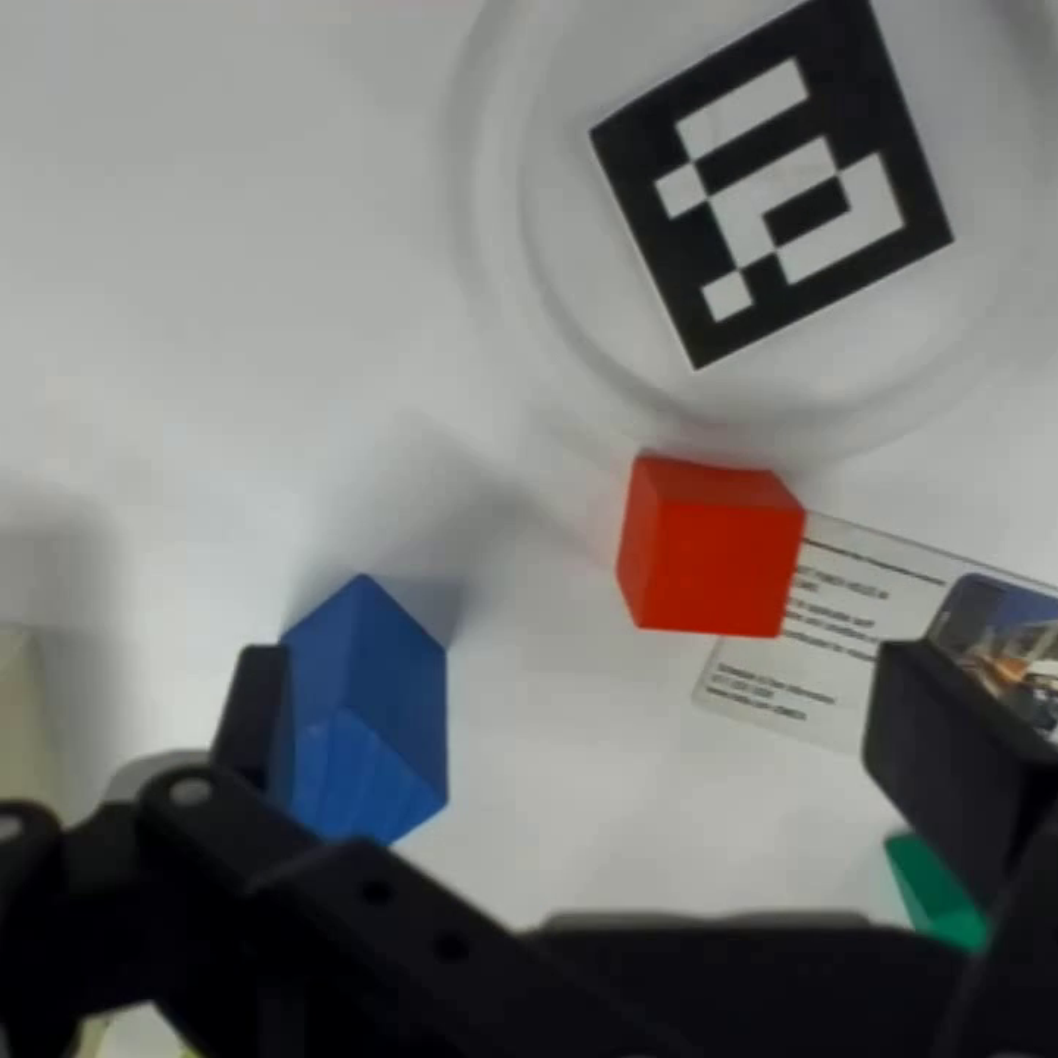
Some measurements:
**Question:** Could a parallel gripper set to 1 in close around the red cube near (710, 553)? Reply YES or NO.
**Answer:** NO

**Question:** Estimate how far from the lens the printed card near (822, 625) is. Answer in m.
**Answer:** 0.250 m or so.

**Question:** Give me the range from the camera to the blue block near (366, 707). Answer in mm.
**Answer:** 208 mm.

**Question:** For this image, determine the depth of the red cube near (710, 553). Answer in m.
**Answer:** Roughly 0.213 m from the viewpoint.

